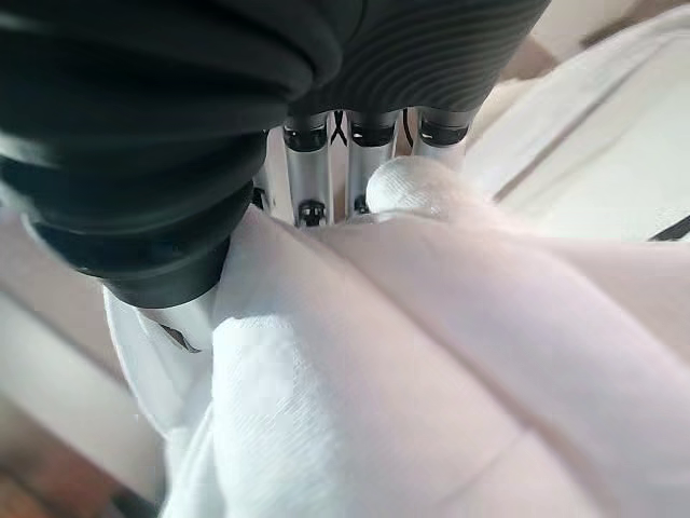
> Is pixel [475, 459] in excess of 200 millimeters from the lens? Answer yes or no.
no
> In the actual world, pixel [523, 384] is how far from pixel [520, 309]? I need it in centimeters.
~2.0 centimeters
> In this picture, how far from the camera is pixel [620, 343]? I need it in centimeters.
Pixel [620, 343] sits about 8.8 centimeters away.
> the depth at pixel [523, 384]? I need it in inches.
Estimated at 3.5 inches.
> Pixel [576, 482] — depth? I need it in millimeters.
About 78 millimeters from the camera.
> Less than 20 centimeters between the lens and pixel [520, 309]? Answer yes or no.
yes
